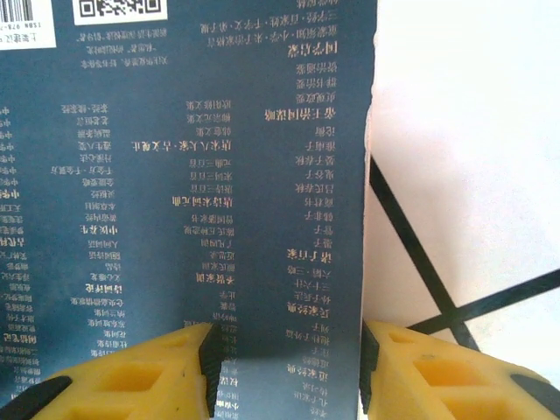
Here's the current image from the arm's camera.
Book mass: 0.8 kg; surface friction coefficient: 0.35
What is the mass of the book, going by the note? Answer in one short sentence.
The book's mass is 0.8 kg.
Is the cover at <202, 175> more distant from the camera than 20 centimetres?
no
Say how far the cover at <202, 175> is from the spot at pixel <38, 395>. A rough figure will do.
5 centimetres
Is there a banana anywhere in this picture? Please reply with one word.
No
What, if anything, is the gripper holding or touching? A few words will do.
A dark blue book, it seems
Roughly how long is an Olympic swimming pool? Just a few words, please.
50 metres long
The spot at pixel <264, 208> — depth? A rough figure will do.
8 centimetres
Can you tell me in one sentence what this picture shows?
A dark blue book cover printed with columns of Chinese text appears upside down near two yellow gripper fingers, with a white surface crossed by dark lines beside it.
